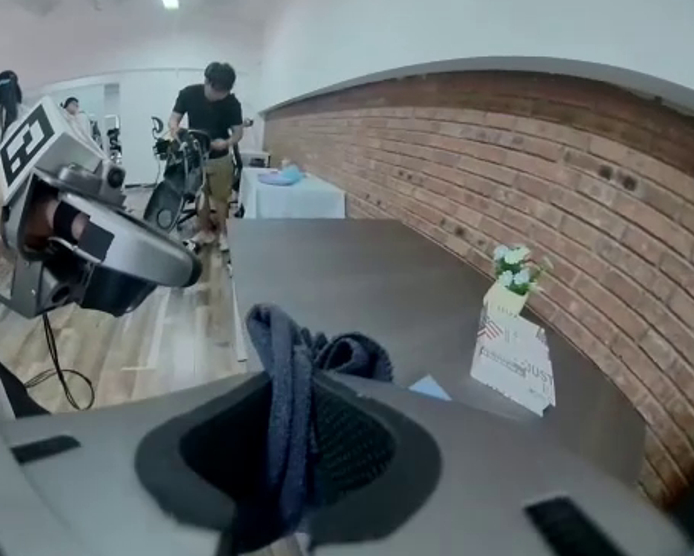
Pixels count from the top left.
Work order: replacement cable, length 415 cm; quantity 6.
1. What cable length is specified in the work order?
415 cm
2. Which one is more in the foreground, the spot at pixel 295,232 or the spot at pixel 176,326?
Pretty sure it's the spot at pixel 295,232.
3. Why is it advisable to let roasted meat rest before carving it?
Resting helps the meat retain more of its juices when it is carved.
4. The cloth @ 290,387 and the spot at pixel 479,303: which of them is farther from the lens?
The spot at pixel 479,303 is deeper.
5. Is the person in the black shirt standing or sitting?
The person in the black shirt is standing.
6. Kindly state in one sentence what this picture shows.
The picture shows a robot or gripper camera's view of a room containing mechanical equipment, a dark table beside a brick-patterned wall, and people in the background.
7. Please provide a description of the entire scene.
The photo shows an indoor room with a dark tabletop running alongside a brick-patterned wall, with a dark blue cloth in the foreground and a small arrangement of pale flowers on the right. On the left is a mechanical device bearing a black-and-white square marker, and beyond it a person in a black shirt stands on a wood-look floor. A table with a light covering stands further back near the wall.
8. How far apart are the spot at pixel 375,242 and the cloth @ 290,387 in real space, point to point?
Roughly 754 millimeters in a straight line.
